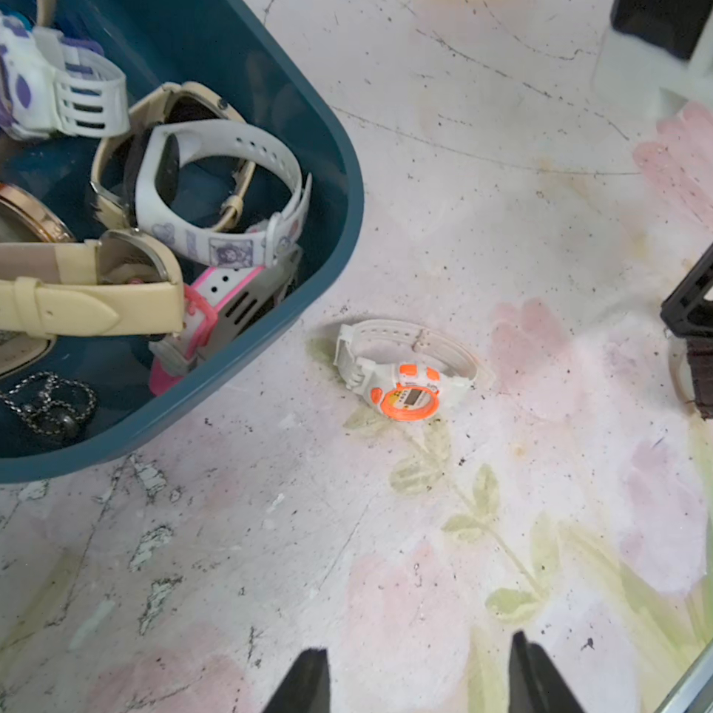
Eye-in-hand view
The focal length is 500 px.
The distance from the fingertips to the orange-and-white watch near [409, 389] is 13 cm.
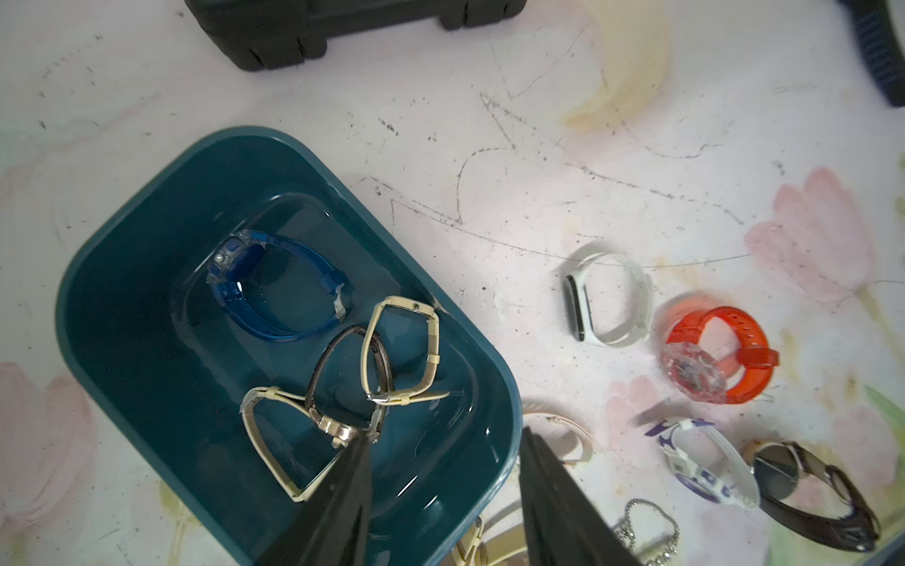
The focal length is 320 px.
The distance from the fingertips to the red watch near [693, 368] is 21 cm.
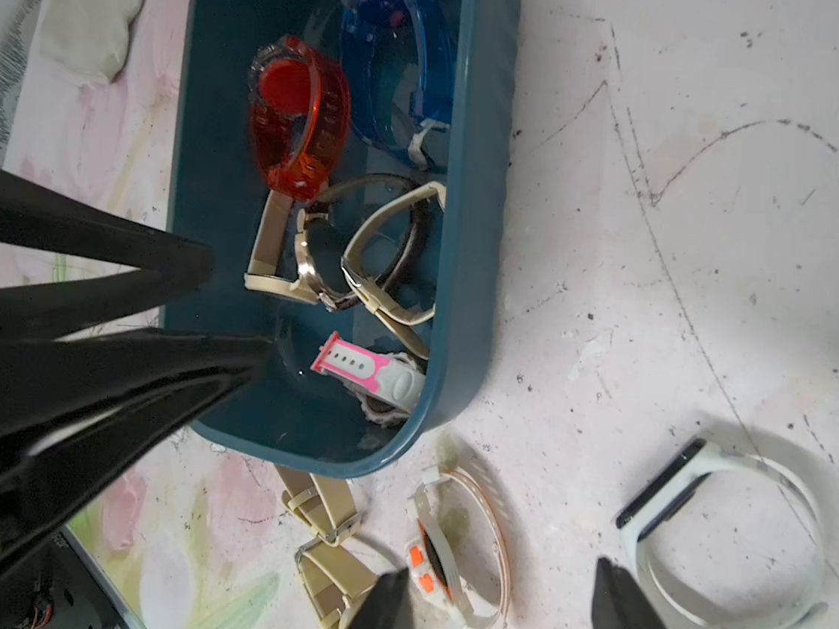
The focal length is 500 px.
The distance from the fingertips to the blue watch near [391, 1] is 24 cm.
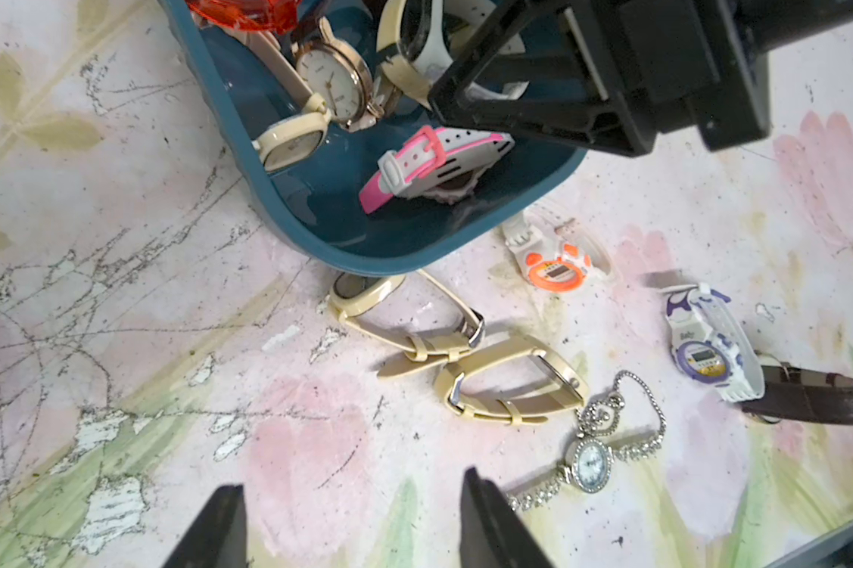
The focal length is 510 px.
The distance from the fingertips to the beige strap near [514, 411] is 17 cm.
